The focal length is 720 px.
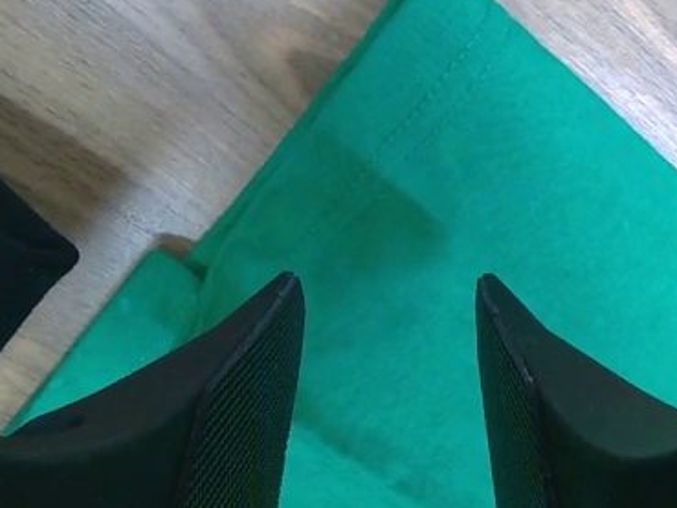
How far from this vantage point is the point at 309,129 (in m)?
0.16

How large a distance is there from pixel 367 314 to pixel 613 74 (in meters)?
0.08

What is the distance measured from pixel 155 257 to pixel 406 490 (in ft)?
0.29

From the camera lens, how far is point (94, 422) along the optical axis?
0.259ft

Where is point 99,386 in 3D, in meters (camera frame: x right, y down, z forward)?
(-0.054, 0.030, 0.172)

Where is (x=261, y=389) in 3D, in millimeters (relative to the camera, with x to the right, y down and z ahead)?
(-11, 20, 108)

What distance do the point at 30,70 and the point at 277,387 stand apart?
9.0 centimetres

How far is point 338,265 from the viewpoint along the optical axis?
0.17 metres

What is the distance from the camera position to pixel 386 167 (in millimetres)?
161

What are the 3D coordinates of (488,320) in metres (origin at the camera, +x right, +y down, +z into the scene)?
(0.025, 0.011, 0.116)

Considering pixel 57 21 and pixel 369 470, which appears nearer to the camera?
pixel 57 21

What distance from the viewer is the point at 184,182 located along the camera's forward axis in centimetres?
16.6

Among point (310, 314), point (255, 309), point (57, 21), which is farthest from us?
point (310, 314)

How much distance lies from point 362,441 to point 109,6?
11.8 centimetres

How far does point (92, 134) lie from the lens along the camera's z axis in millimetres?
161

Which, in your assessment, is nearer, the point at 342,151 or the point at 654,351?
the point at 342,151

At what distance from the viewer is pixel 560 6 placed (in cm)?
15.5

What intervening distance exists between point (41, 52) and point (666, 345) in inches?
6.46

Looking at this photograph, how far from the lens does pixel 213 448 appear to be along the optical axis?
0.279 ft

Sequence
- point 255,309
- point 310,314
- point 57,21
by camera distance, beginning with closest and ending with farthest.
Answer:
1. point 255,309
2. point 57,21
3. point 310,314

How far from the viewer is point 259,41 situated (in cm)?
15.6

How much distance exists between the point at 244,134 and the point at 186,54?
0.02 meters

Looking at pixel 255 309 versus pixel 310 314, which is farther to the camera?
pixel 310 314
